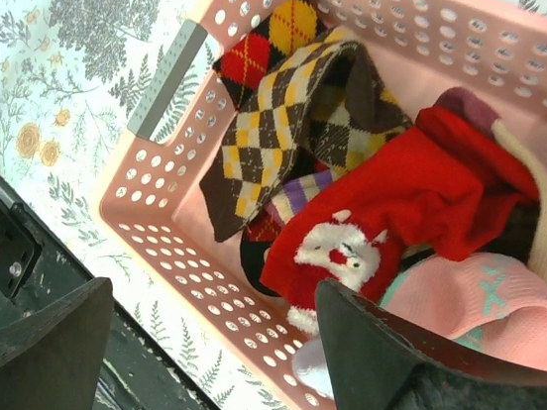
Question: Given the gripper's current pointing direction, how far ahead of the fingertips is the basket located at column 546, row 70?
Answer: 0.106 meters.

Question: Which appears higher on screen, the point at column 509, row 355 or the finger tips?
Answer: The finger tips.

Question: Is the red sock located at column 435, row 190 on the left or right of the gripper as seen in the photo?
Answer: Right.

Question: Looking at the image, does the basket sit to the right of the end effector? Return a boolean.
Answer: True

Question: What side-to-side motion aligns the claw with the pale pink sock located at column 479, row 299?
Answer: Right by 0.117 meters.

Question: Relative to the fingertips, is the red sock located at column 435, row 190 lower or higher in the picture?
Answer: Higher.

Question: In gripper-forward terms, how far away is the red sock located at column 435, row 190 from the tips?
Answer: 0.074 meters.

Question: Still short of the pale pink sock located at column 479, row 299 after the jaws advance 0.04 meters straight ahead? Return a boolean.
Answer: False

